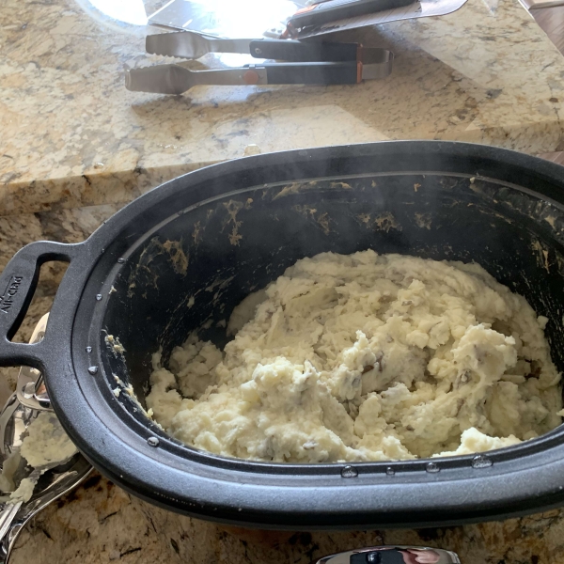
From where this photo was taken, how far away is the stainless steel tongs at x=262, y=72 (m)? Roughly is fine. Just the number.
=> 0.74
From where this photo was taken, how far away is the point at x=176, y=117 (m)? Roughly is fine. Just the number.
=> 0.75
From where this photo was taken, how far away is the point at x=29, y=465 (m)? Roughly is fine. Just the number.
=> 0.59
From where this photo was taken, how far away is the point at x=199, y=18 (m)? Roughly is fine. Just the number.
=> 0.81
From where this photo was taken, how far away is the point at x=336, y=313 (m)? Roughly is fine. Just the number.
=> 0.61
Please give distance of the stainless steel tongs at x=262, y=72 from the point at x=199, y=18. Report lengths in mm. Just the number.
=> 129
